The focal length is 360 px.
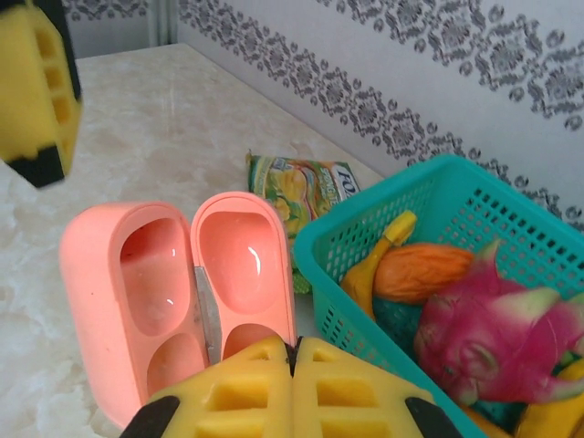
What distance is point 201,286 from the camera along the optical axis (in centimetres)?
8.5

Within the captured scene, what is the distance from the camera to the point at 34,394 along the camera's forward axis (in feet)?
0.820

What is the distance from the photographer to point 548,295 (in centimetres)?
25.5

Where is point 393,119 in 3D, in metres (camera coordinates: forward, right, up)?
(0.478, 0.135, 0.137)

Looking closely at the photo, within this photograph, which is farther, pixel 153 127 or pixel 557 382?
pixel 153 127

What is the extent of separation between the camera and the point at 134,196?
395mm

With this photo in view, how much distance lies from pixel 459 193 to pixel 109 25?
643 mm

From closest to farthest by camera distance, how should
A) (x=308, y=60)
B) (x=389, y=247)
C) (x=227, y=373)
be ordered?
(x=227, y=373) < (x=389, y=247) < (x=308, y=60)

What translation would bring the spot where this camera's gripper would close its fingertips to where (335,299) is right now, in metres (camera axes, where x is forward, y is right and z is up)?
(0.139, 0.027, -0.014)

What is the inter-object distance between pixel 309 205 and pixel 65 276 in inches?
13.59

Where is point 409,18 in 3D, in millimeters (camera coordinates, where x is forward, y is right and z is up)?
(411, 135, 236)

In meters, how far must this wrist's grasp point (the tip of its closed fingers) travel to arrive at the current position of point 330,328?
0.208

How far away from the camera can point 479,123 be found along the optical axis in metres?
0.409

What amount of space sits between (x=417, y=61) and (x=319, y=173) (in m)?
0.176

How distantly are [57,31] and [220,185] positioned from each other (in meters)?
0.304

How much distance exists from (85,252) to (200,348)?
0.113 ft

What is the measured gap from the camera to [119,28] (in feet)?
2.104

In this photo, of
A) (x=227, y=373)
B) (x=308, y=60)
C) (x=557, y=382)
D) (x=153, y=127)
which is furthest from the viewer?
(x=308, y=60)

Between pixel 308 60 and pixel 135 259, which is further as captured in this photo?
pixel 308 60

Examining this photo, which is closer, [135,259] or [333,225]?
[135,259]

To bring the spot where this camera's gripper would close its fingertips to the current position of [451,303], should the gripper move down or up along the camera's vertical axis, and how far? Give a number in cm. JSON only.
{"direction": "down", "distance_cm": 2.8}

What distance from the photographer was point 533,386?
0.256 metres

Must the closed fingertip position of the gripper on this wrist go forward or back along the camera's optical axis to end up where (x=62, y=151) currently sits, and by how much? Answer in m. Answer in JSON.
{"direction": "forward", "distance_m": 0.049}

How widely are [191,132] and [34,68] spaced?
0.380 m

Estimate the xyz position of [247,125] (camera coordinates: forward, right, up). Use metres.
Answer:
(0.540, -0.067, 0.147)

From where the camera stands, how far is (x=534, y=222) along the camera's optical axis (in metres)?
0.357

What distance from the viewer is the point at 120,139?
0.457 meters
